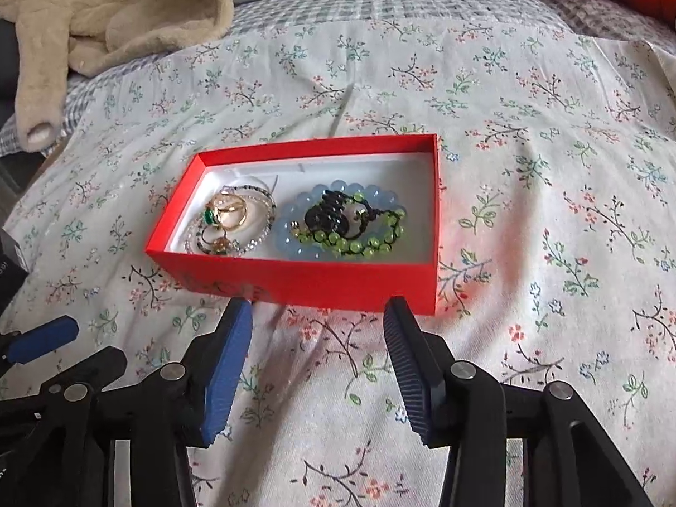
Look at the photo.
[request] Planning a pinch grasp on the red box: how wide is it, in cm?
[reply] 10.8
